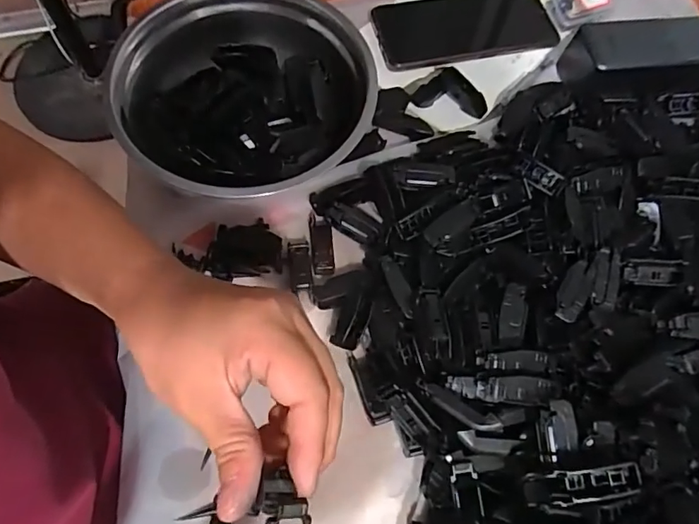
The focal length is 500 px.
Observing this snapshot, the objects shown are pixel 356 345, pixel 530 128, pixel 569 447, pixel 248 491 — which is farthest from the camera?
pixel 530 128

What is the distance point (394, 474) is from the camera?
336 millimetres

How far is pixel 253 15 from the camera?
0.422 m

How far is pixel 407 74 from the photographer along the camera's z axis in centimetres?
45.7

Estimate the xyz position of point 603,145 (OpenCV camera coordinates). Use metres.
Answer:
(0.196, -0.091, 0.395)

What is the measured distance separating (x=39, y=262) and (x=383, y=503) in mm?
257

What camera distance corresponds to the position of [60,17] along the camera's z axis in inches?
39.12

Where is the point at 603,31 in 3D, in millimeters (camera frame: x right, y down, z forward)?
(211, -193, 421)

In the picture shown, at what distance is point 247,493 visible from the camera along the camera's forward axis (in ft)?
0.634

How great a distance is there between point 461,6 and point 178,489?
485mm

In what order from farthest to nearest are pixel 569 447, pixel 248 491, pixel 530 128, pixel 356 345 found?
1. pixel 530 128
2. pixel 356 345
3. pixel 569 447
4. pixel 248 491

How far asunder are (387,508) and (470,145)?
0.889 feet

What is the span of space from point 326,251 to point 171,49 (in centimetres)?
21.6

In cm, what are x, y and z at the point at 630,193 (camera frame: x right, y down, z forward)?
(21.2, -5.3, 38.9)

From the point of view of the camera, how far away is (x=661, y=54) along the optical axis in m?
0.423

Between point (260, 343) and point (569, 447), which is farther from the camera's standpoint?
point (569, 447)

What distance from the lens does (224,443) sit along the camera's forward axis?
0.200 meters

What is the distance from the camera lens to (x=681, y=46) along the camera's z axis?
42.5cm

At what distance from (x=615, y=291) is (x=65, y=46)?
117.3 centimetres

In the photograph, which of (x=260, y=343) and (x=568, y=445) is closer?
(x=260, y=343)

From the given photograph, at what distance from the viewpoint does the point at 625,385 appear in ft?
1.053

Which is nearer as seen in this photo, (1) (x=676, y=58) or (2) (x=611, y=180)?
(2) (x=611, y=180)

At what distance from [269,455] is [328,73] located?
305 millimetres
